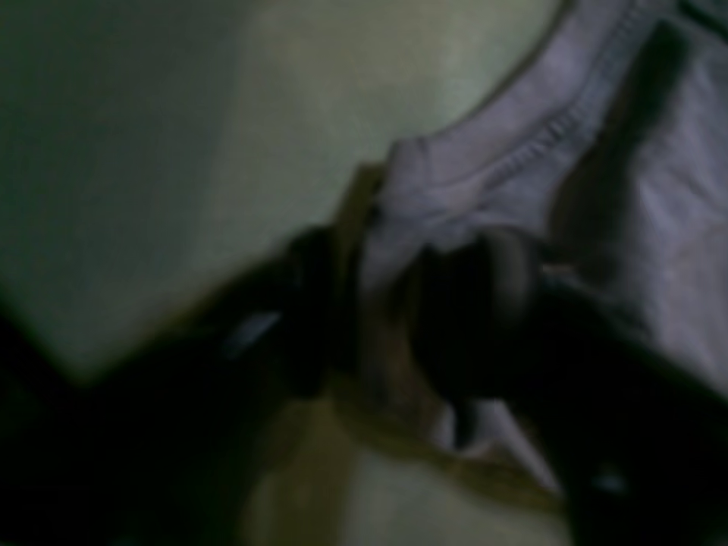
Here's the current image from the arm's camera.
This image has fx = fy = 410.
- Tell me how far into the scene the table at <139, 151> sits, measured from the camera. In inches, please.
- Its depth is about 4.8 inches.
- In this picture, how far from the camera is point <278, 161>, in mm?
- It's 129 millimeters away.
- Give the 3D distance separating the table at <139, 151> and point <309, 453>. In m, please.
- I get 0.097 meters.
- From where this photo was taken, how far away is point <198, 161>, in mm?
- It's about 124 millimeters away.
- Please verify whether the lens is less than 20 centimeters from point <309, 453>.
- yes
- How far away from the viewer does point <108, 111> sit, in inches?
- Depth: 4.8 inches.
